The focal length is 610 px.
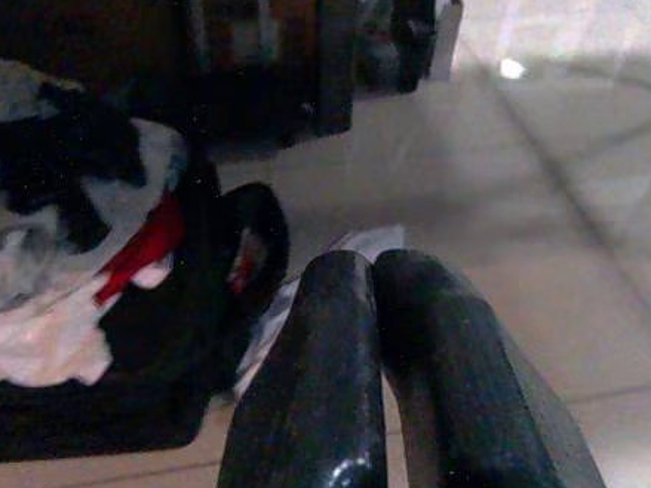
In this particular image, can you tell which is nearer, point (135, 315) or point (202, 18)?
point (135, 315)

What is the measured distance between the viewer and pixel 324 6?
99.6cm

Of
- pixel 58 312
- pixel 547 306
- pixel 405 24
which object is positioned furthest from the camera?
pixel 405 24

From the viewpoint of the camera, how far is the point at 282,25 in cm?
112.2

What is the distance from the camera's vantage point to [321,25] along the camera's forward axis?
102.3 centimetres

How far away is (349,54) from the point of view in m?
1.08

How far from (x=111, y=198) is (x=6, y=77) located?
0.25m

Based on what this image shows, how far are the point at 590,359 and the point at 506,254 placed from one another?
212 mm

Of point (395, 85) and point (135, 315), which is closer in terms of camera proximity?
point (135, 315)

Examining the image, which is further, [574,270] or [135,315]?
[574,270]

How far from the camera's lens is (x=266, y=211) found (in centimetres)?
91.3

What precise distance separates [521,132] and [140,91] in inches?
29.30

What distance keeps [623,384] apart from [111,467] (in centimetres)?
69.4

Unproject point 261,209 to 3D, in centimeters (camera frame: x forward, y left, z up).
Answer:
(91.2, 9.5, 5.2)

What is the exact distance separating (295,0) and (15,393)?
0.80 m

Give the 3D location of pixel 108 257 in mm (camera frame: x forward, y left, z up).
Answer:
(715, 254, -15)

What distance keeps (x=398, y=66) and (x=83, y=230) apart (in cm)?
79.2

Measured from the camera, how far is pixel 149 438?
0.75m

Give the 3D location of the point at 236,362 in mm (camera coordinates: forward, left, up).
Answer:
(809, 117, -157)

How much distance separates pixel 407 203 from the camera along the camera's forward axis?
1.06m

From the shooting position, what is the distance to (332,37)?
1.04 m

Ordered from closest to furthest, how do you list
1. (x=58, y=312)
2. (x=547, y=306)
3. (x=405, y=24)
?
(x=58, y=312) < (x=547, y=306) < (x=405, y=24)

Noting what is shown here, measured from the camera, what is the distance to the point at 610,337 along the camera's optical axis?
2.944ft
